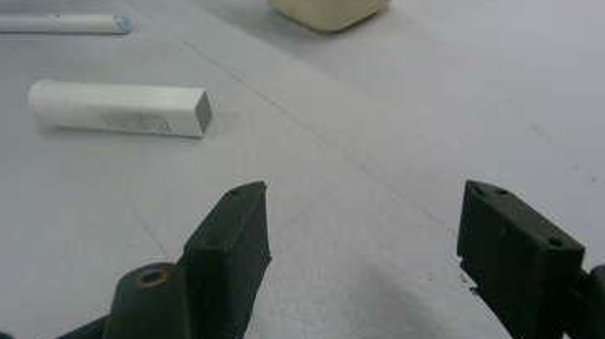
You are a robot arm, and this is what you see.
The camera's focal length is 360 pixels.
Prompt: Width of the tube seen at (x=117, y=108) greater than 4 cm? Answer yes or no.
Response: No

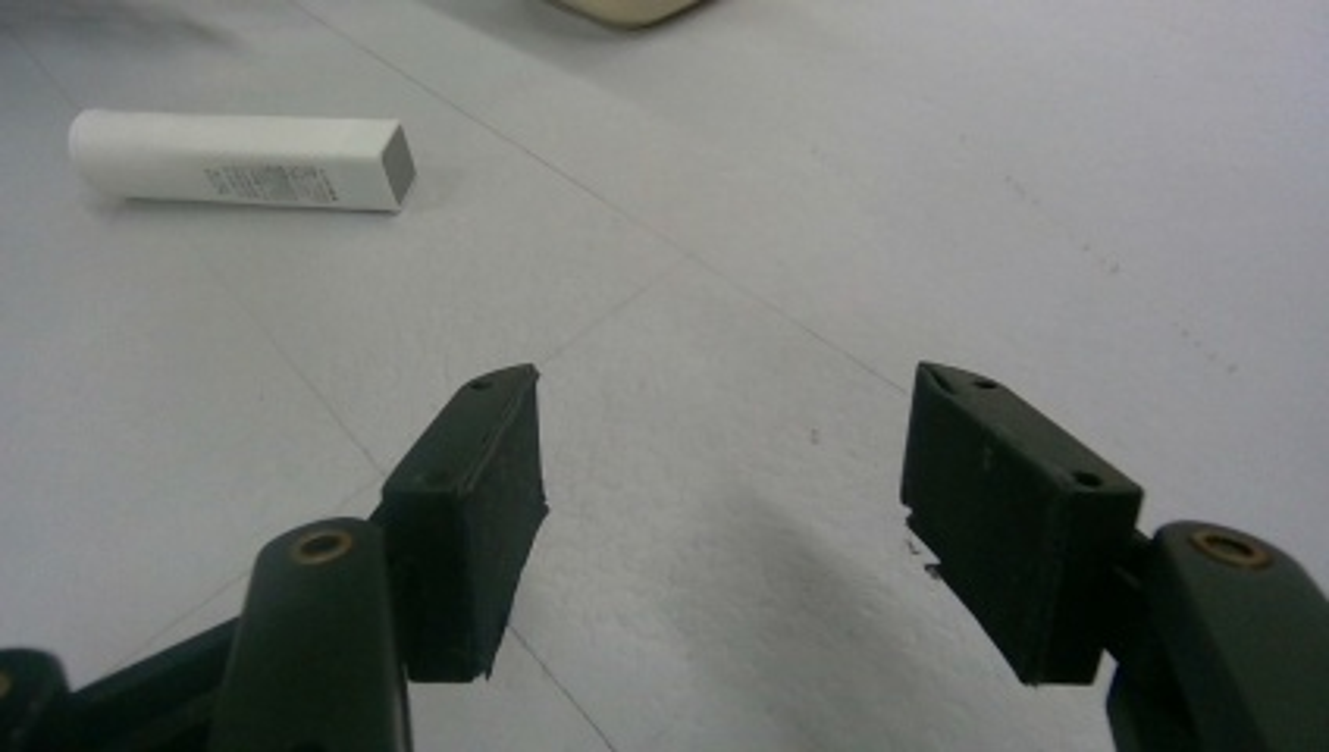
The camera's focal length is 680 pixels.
Prompt: Width of the white tube-shaped cap seen at (x=236, y=158) greater than 4 cm? Answer yes or no.
Response: No

